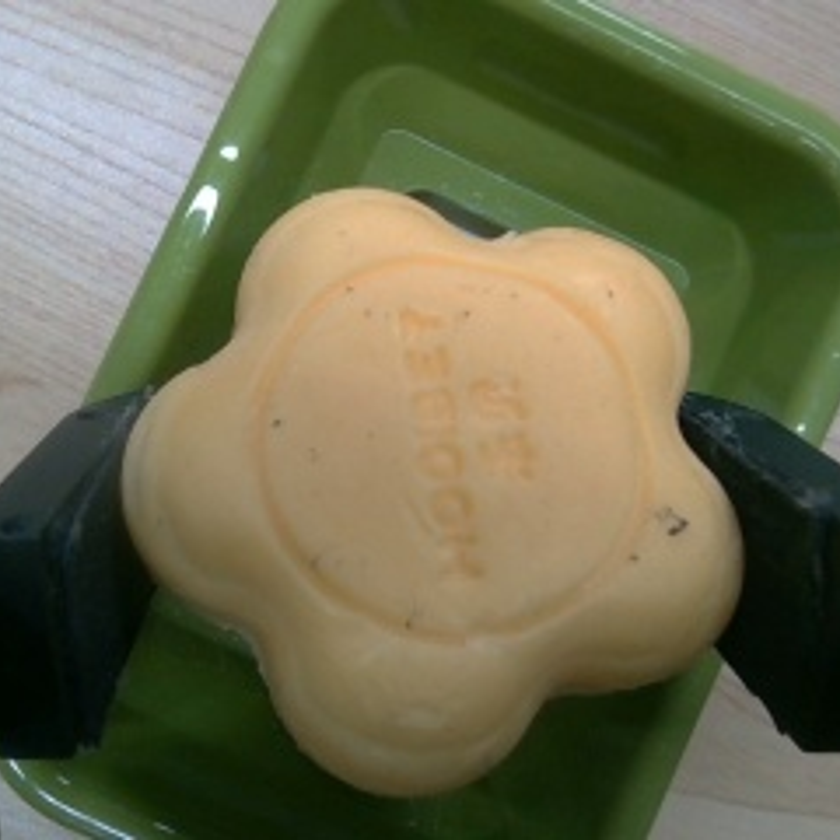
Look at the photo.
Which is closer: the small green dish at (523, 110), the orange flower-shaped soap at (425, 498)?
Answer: The orange flower-shaped soap.
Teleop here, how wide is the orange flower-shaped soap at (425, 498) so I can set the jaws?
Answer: 2.1in.
